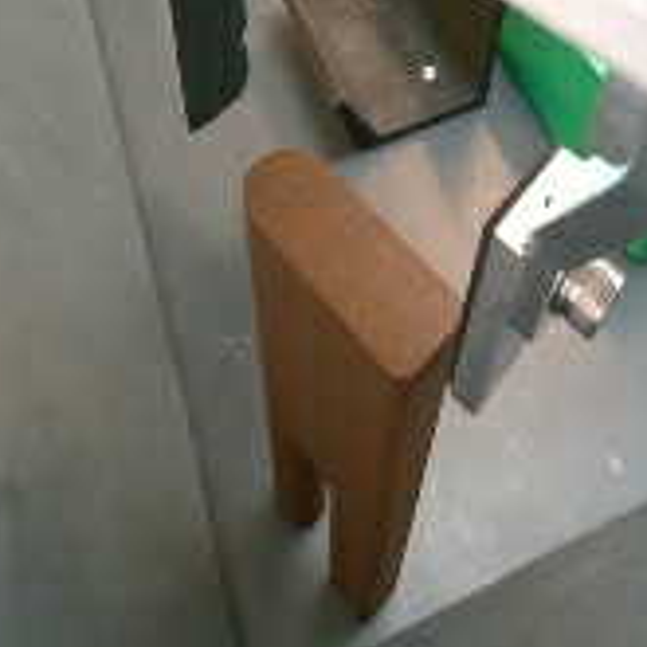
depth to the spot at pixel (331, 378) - 16 cm
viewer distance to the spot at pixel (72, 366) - 25 cm
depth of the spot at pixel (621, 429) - 30 cm
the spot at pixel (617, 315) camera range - 33 cm
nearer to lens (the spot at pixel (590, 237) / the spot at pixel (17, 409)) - The spot at pixel (590, 237)
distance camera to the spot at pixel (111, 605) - 21 cm
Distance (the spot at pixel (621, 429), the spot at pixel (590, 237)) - 23 cm
